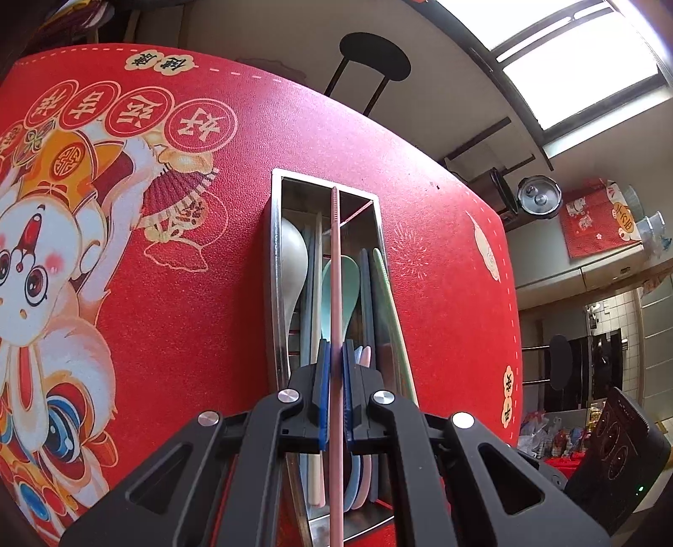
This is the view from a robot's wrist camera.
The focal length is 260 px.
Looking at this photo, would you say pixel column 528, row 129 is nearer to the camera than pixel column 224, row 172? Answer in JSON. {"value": false}
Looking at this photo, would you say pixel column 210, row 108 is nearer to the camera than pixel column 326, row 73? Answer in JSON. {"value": true}
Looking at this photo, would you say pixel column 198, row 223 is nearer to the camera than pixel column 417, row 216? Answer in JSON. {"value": true}
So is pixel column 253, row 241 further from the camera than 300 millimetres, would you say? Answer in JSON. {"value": false}
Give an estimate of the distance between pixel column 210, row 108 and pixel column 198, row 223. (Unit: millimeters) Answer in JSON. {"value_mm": 135}
